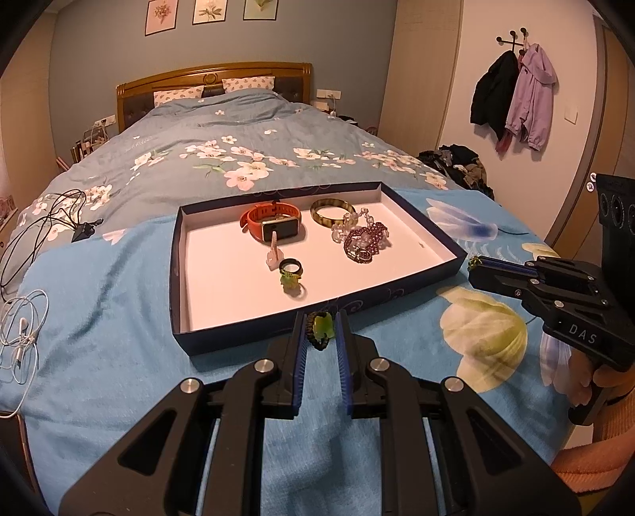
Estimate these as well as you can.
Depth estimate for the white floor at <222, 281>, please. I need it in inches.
9
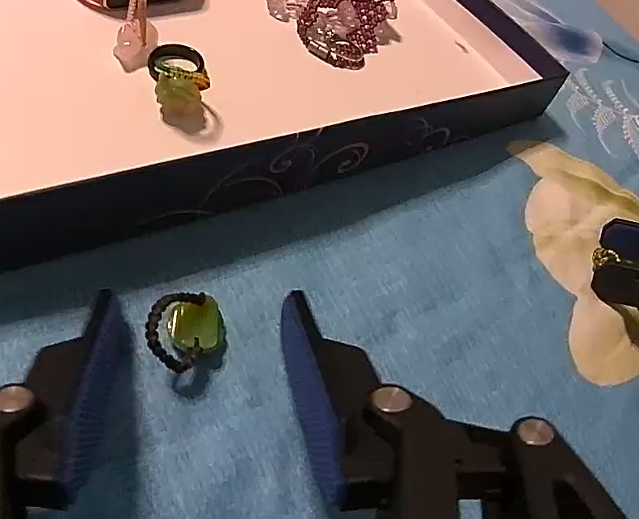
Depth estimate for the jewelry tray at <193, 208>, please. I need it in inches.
5
